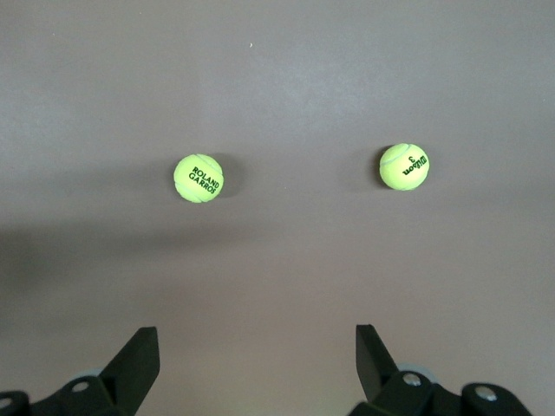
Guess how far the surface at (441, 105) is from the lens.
Depth: 504 millimeters.
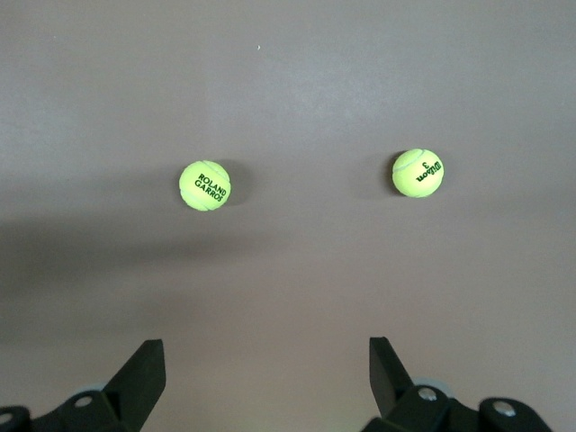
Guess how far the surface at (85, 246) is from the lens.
Depth: 516 millimeters.
